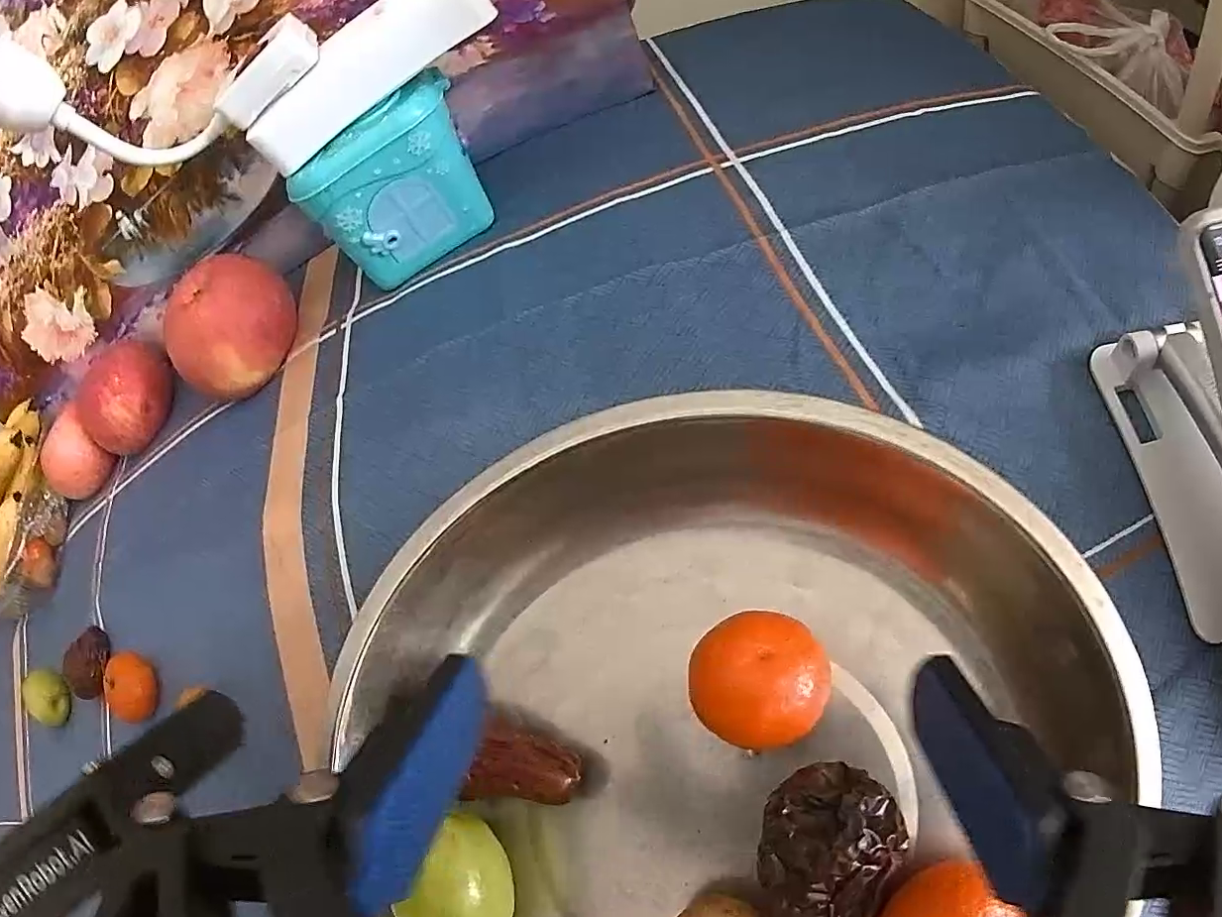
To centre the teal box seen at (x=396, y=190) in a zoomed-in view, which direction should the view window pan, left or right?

left

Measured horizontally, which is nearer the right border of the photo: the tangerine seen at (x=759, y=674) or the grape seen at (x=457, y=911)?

the tangerine

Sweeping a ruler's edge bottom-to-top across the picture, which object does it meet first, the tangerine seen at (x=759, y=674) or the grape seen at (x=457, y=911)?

the grape

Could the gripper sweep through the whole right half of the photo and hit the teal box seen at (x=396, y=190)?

no

